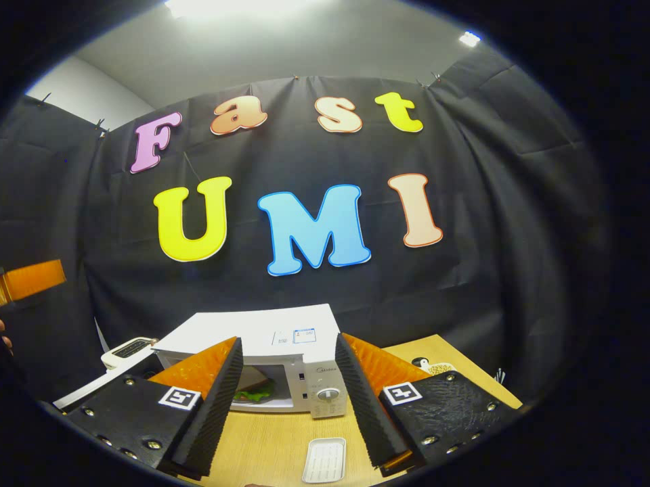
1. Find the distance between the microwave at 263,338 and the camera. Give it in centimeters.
approx. 39.3 cm
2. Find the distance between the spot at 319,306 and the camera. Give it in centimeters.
approx. 58.7 cm
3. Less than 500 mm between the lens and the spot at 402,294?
no
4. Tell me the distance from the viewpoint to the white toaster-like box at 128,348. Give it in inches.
approx. 14.1 in
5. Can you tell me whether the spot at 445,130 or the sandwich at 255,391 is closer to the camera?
the sandwich at 255,391
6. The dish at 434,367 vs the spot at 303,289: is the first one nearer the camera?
yes
